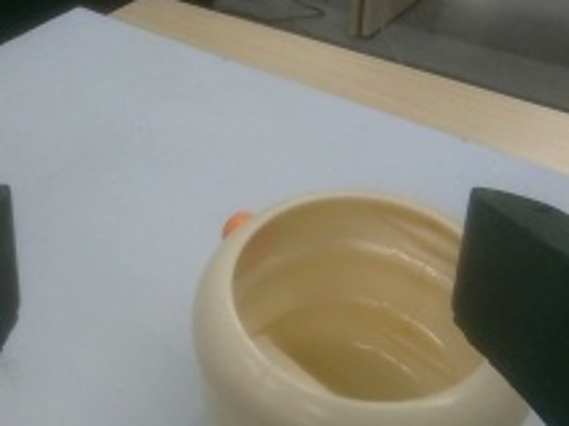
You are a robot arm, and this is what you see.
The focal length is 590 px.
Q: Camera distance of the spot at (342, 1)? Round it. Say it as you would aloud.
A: One hundred ninety-nine centimetres
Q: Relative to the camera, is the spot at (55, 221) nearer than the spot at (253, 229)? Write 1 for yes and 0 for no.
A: 0
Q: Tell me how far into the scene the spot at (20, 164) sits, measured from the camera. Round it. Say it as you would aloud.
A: Thirty-eight centimetres
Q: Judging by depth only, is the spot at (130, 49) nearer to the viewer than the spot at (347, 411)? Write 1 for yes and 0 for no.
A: 0
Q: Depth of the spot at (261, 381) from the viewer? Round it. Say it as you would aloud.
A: Sixteen centimetres
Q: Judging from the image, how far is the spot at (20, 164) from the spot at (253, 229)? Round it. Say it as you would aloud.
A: Twenty-five centimetres
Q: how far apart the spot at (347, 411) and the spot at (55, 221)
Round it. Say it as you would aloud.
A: Twenty-five centimetres
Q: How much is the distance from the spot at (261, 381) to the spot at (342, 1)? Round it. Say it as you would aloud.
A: One hundred ninety-nine centimetres
